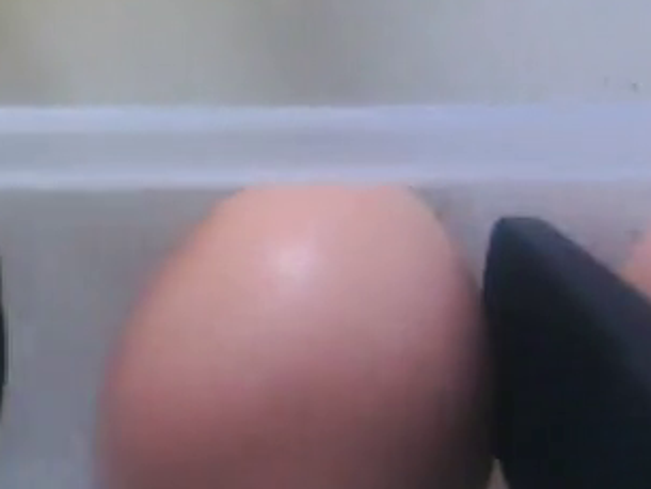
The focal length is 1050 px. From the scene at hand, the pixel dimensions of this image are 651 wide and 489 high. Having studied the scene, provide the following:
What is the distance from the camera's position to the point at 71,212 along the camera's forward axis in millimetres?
135

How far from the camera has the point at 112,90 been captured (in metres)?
0.13

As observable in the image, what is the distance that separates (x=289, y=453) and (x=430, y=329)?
0.063 ft

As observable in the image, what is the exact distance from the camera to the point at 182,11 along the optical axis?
0.13 metres

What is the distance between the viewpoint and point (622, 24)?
14.0cm

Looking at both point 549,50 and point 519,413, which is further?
point 549,50

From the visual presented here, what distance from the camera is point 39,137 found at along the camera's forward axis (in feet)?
0.43

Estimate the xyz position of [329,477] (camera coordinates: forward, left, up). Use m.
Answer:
(0.110, 0.000, -0.023)

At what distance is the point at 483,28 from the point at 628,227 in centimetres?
3.3

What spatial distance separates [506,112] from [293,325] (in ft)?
0.16

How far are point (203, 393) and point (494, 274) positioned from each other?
0.118 feet

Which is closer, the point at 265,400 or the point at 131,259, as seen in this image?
the point at 265,400

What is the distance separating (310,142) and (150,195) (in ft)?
0.07

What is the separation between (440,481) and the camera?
0.12 metres

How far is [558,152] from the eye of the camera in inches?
5.59

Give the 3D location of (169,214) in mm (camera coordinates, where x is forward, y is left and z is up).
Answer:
(136, 20, 4)

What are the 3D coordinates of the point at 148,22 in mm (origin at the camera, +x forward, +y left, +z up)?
(131, 23, 28)

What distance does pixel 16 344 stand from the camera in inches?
5.37

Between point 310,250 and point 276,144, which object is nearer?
point 310,250

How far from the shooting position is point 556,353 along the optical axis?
0.10 meters

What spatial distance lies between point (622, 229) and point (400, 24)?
4.0 centimetres
